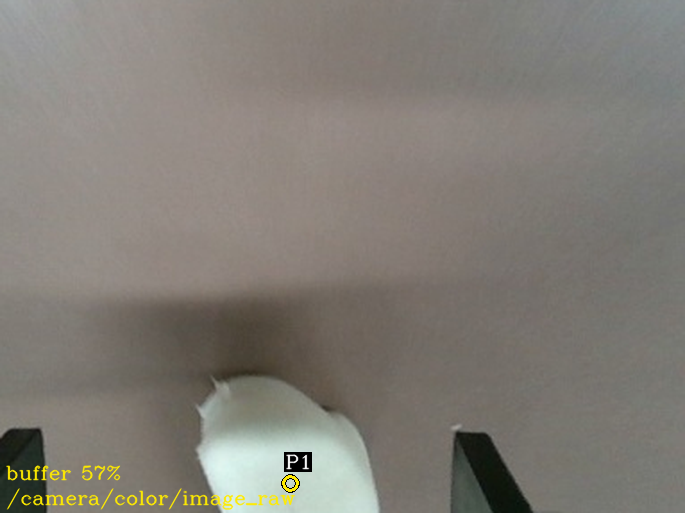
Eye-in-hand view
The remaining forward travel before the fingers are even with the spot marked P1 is 2 cm.
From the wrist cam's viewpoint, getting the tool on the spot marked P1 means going down.
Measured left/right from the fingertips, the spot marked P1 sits 1 cm right.
